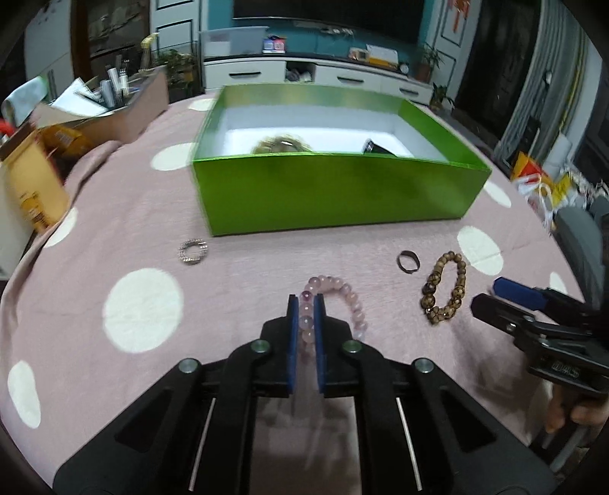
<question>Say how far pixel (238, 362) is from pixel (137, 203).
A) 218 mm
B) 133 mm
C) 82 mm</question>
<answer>A</answer>
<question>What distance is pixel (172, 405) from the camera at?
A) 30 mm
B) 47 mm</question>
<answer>B</answer>
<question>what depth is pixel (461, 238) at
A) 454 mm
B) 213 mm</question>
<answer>B</answer>
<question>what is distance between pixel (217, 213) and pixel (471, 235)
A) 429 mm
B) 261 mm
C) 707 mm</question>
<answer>B</answer>
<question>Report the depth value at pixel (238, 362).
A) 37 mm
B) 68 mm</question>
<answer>B</answer>
